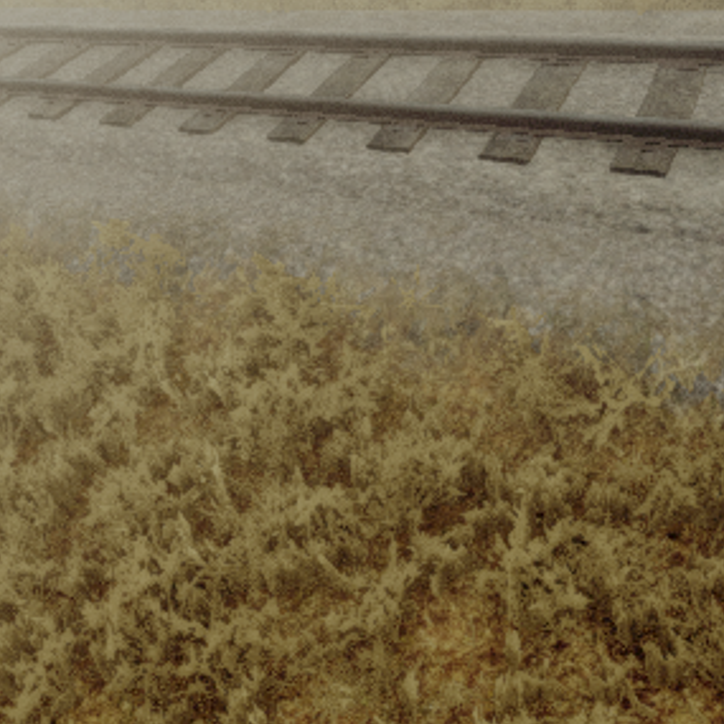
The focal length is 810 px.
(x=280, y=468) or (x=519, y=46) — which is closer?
(x=280, y=468)

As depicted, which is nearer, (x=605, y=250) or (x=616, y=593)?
(x=616, y=593)

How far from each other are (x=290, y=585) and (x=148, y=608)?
2.78 ft

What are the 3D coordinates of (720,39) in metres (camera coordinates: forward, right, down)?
(7.96, 3.52, -3.19)

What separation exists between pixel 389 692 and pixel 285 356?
103 inches

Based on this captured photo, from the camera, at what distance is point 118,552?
5.05 metres

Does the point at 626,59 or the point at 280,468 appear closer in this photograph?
the point at 280,468

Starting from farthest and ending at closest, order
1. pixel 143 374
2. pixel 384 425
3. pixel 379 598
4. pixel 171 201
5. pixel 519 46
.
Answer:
pixel 519 46 > pixel 171 201 > pixel 143 374 > pixel 384 425 > pixel 379 598

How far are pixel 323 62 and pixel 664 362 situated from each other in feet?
18.2

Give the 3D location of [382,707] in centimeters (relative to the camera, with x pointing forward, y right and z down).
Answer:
(431, 10, 178)

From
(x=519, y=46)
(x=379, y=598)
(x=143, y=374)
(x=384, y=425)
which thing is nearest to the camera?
(x=379, y=598)

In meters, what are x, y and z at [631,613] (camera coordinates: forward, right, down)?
(4.21, 1.35, 1.26)

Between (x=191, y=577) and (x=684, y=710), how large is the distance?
107 inches

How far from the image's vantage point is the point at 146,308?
21.2ft

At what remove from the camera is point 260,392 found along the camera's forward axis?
5.43 m

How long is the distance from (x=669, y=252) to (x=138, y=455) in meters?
4.01

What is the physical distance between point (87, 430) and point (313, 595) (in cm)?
239

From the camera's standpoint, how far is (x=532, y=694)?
4184 mm

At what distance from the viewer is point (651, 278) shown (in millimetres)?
5675

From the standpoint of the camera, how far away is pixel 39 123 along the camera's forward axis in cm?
894

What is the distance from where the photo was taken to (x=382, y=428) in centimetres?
575

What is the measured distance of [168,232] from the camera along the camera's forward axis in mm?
7121

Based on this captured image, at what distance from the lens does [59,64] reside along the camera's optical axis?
1015cm
